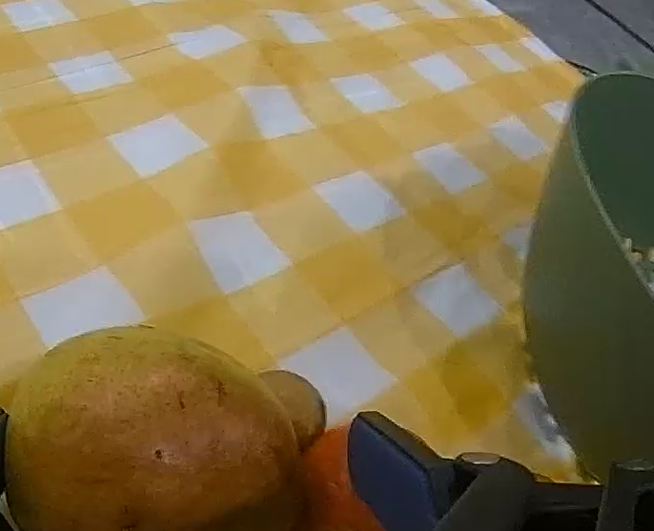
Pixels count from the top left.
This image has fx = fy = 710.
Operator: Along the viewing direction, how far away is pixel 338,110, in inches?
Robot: Close to 12.6 in.
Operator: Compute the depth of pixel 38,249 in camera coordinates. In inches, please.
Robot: It's 8.4 in away.
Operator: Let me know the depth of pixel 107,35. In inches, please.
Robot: Depth: 12.0 in.
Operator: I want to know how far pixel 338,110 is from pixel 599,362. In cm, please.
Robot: That's roughly 17.4 cm.
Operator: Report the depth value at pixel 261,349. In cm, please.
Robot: It's about 22.0 cm away.
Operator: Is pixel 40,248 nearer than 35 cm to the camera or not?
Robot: Yep.
